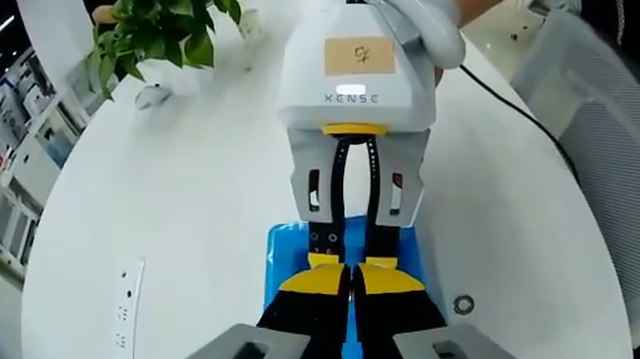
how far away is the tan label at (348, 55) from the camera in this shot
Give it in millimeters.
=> 93 millimeters.
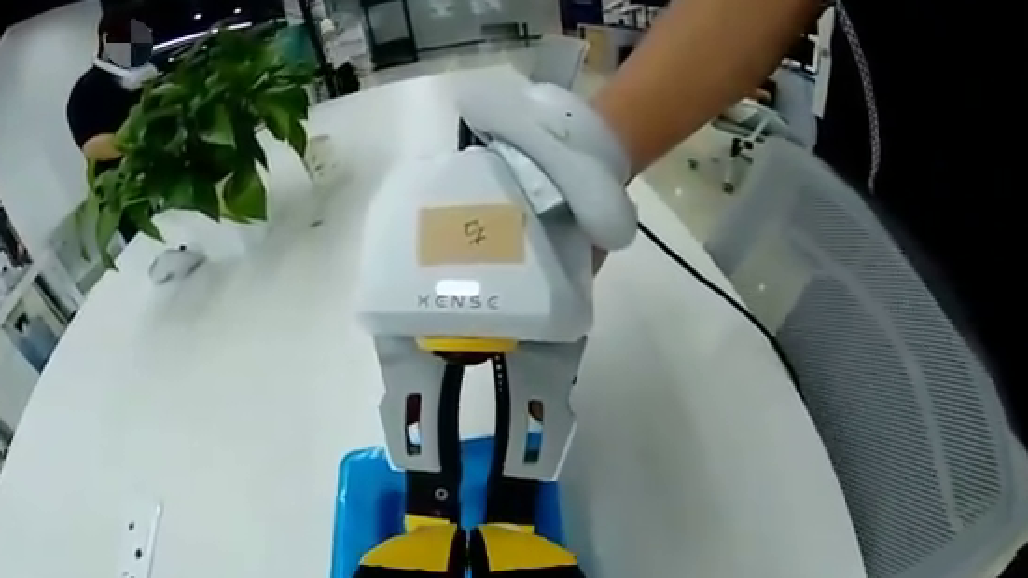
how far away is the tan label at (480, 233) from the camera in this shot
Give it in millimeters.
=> 91 millimeters.
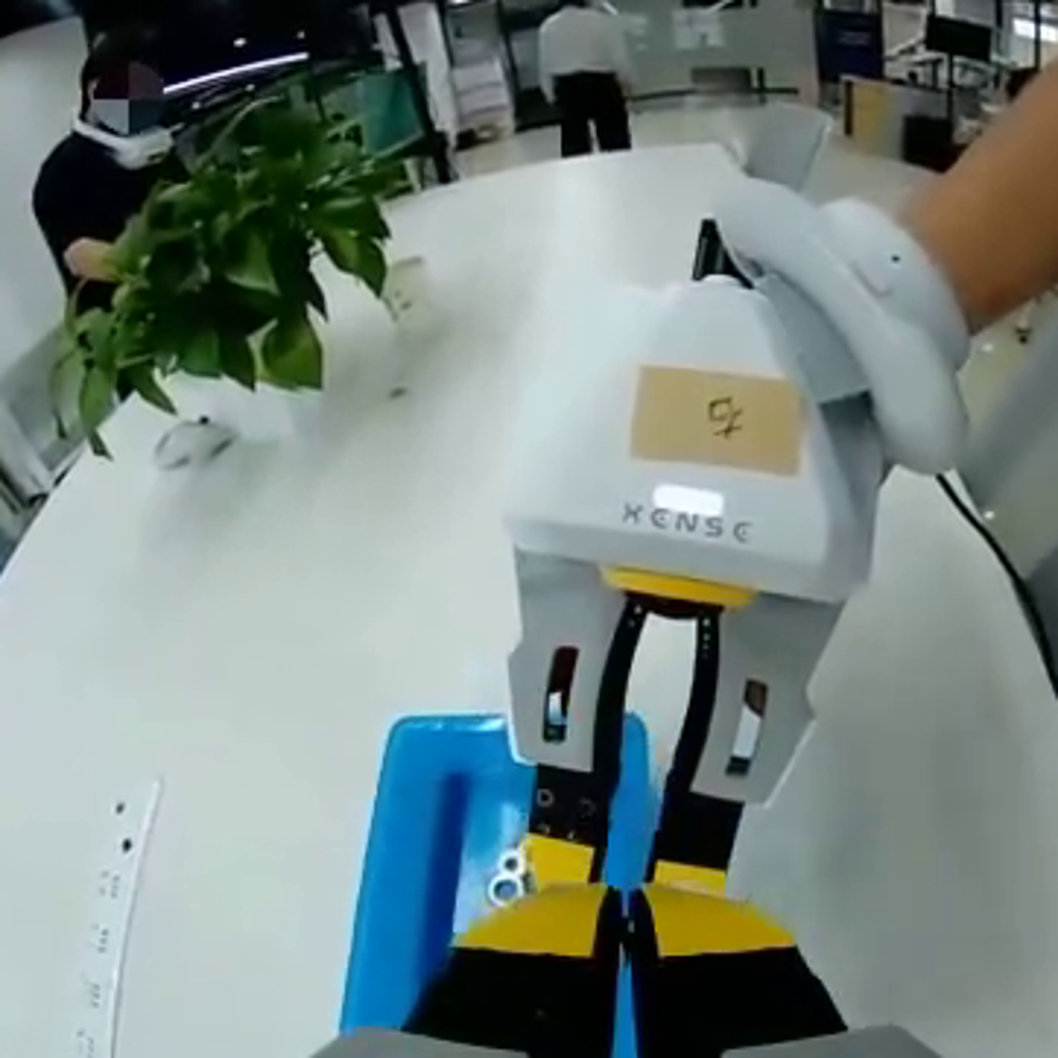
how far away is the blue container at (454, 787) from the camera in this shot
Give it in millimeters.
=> 306 millimeters.
